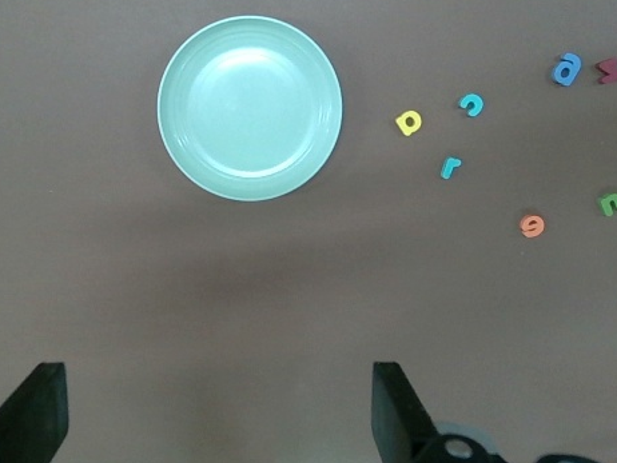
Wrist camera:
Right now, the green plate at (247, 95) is 17 inches from the gripper tips.
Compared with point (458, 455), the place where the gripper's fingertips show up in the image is higher.
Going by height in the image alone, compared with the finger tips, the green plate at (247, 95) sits higher.
